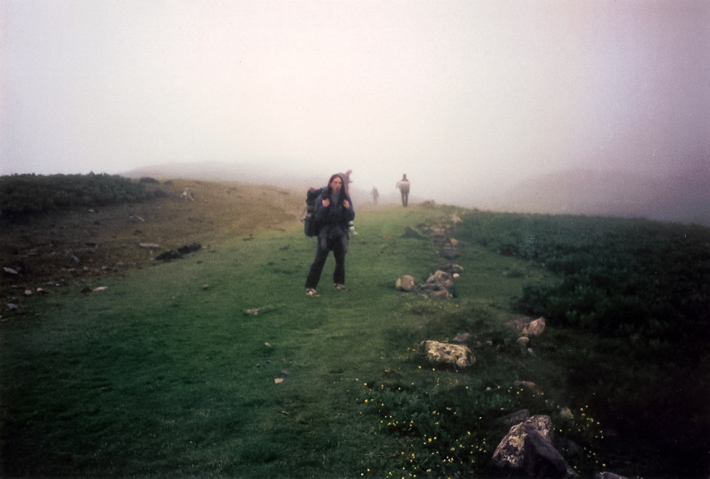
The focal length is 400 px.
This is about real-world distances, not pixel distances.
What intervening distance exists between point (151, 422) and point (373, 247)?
36.6 ft

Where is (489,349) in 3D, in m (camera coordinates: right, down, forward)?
(2.31, 1.89, 6.82)

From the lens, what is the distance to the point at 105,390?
5348mm

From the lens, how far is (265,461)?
4129 millimetres

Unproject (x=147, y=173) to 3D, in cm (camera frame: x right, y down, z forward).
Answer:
(-1830, -580, 3491)

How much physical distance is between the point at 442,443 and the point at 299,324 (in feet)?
14.0

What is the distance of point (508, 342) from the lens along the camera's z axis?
22.5ft

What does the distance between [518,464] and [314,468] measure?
205 centimetres

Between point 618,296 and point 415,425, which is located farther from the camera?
point 618,296

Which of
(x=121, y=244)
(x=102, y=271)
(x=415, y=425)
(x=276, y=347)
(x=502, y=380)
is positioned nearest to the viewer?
(x=415, y=425)

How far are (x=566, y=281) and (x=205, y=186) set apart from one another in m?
21.8

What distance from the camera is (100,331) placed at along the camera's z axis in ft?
23.7

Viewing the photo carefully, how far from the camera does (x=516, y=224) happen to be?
18062 millimetres

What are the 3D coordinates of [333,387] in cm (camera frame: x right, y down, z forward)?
(-31, 213, 571)

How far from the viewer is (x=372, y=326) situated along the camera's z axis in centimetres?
800

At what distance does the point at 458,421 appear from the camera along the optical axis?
4797 mm

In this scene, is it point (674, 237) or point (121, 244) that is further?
point (121, 244)

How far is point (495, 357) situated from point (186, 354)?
5137 millimetres

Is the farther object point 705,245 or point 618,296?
point 705,245

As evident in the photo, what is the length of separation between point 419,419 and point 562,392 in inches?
87.5

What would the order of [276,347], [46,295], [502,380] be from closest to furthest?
[502,380], [276,347], [46,295]

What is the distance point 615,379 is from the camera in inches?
215

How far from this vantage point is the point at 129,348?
6.64m
